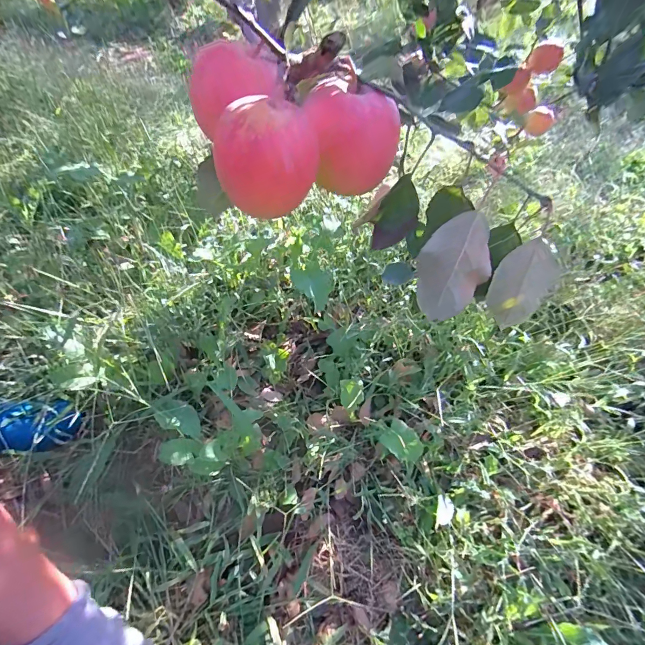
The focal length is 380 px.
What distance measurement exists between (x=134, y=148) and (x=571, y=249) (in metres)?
1.366

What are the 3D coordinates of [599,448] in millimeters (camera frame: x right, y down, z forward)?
(491, 226, 686)

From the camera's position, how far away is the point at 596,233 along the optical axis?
1.207 meters

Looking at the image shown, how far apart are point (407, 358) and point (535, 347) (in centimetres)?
26.4

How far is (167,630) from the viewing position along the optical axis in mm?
522

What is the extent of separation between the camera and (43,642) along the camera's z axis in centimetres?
28.8

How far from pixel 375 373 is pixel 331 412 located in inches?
4.46

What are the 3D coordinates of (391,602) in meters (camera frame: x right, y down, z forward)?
(0.103, 0.425, 0.564)

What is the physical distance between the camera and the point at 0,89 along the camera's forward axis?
1985 mm

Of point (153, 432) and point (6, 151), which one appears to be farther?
point (6, 151)

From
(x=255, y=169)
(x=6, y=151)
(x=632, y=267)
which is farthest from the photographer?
(x=6, y=151)

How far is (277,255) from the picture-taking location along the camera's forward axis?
0.945m

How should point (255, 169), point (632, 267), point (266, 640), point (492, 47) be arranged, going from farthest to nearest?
point (632, 267), point (492, 47), point (266, 640), point (255, 169)

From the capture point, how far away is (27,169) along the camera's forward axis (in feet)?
4.370

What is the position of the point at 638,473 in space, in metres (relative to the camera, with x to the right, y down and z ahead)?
(0.540, 0.259, 0.662)

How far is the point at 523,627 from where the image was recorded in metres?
0.547

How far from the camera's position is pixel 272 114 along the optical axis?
194 millimetres

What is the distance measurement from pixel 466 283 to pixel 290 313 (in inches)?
24.03

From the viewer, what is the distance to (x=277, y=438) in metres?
0.657

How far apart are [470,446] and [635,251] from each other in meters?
0.958

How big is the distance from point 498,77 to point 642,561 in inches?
29.83

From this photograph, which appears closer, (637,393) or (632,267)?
(637,393)

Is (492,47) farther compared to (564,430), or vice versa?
(564,430)
